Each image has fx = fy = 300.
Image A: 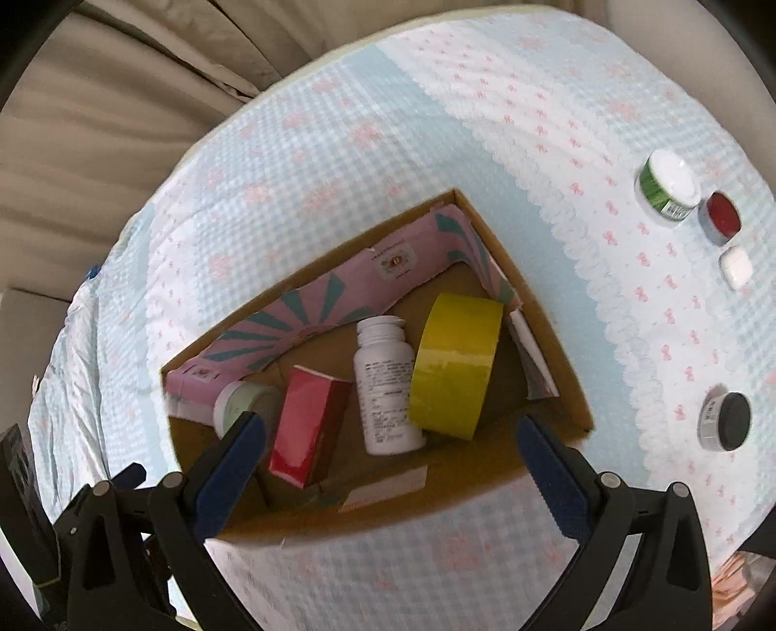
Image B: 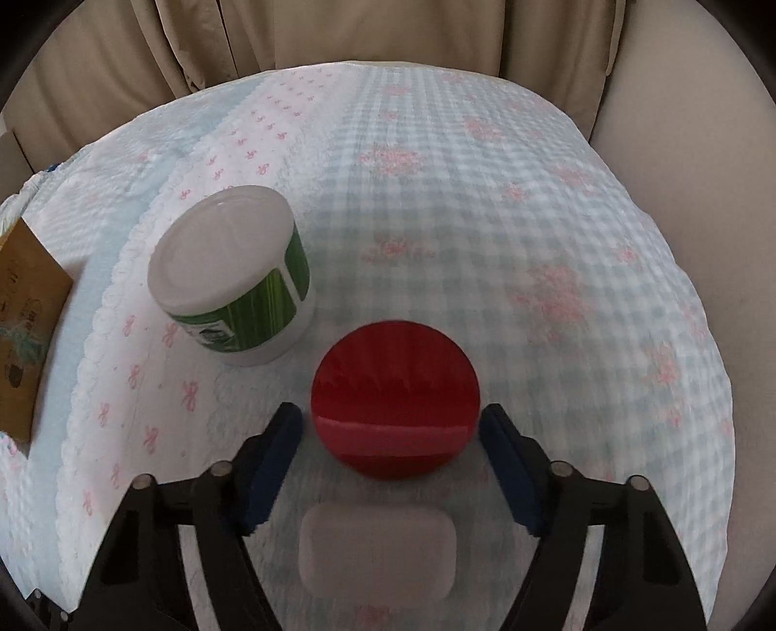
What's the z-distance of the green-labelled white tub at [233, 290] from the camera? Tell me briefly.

That's 9.1 cm.

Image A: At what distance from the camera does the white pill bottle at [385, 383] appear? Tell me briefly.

It's roughly 21.4 cm from the lens.

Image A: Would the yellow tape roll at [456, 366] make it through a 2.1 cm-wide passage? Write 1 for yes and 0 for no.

0

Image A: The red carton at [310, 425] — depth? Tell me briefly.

Looks like 23.4 cm.

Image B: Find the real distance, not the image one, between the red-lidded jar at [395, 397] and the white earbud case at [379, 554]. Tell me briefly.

5.8 cm or so.

